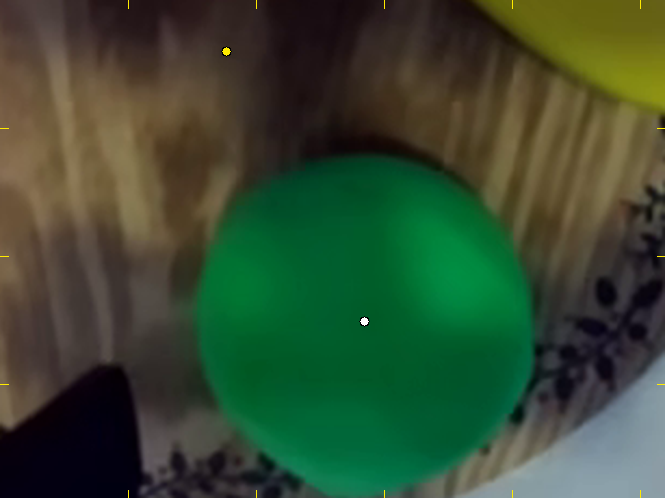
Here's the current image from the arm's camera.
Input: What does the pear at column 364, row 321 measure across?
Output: 0.067 m
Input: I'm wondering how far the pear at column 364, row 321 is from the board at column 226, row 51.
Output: 0.075 m
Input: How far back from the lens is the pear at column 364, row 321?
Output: 0.151 m
